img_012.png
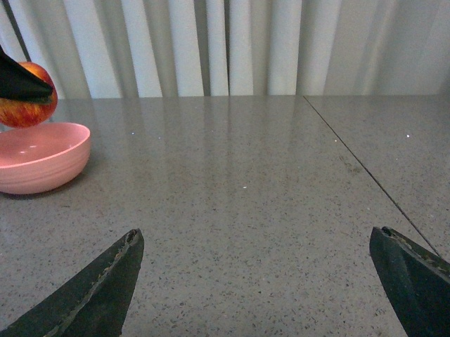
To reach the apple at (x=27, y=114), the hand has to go left.
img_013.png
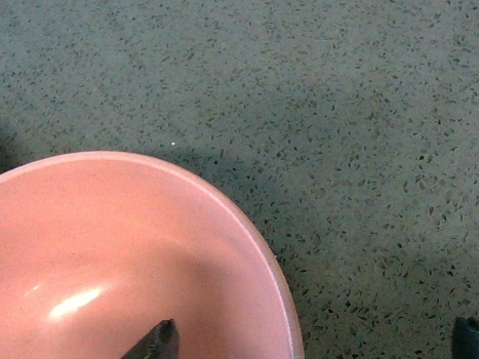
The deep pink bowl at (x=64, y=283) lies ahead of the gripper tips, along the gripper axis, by 2.0 inches.
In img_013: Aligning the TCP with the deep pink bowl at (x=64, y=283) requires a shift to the left.
